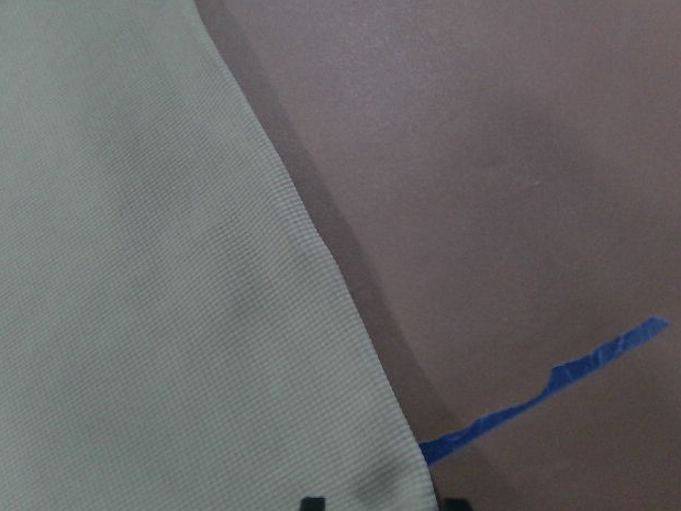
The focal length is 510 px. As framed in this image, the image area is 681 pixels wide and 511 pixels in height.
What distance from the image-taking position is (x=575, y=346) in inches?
6.39

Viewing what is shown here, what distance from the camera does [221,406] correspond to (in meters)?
0.186

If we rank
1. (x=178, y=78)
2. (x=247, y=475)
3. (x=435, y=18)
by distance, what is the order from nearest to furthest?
(x=247, y=475), (x=435, y=18), (x=178, y=78)

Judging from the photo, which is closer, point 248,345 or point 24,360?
point 248,345

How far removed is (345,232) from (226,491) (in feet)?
0.332

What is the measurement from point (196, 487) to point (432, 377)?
0.305 feet

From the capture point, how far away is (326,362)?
178 millimetres

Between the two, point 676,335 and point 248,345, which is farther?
point 248,345

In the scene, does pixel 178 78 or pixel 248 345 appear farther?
pixel 178 78

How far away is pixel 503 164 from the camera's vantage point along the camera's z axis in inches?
7.14

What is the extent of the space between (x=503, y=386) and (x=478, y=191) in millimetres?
67

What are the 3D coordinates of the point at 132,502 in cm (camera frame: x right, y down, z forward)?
(-7.7, 9.1, 18.7)

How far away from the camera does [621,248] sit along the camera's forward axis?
0.165 m

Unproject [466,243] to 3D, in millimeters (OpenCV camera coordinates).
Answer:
(44, -4, 178)

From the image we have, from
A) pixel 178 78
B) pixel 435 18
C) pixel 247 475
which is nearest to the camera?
pixel 247 475

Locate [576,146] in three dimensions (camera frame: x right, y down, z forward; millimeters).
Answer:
(82, -38, 176)

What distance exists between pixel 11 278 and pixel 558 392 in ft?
0.743

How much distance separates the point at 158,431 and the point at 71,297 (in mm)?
70

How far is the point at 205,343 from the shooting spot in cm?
19.3

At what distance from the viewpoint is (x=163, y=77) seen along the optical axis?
0.227 meters

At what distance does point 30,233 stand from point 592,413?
23.6cm

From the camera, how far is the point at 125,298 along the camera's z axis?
207 mm

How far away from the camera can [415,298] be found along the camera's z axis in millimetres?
179
